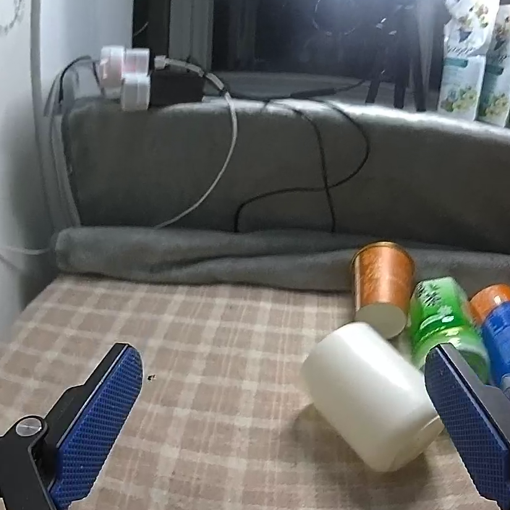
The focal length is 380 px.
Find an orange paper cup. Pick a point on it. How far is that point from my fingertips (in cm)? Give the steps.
Where the fingertips would meet: pixel (282, 341), depth ~ 13.1 cm
Orange paper cup: pixel (381, 267), depth ~ 37.3 cm
Ahead = object depth - fingertip depth = 37.3 - 13.1 = 24.2 cm
Right of the fingertips ~ 9.8 cm
Down from the fingertips ~ -1.0 cm
Distance = sqrt(ahead**2 + right**2 + down**2) = sqrt(24.2**2 + 9.8**2 + (-1.0)**2) = 26.1 cm
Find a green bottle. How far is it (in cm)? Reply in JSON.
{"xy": [439, 303], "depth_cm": 32.5}
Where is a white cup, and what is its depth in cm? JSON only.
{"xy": [371, 395], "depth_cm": 22.2}
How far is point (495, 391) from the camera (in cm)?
8.0
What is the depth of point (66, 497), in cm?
5.7
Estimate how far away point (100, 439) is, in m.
0.079
